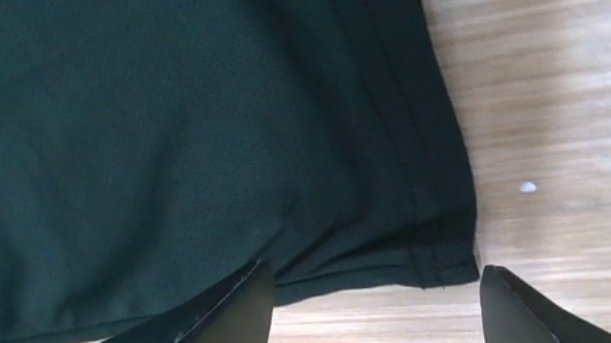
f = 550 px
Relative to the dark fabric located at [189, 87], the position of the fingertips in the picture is lower.
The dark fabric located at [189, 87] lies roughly 7.8 cm from the fingertips.
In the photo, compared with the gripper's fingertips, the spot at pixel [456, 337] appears lower.
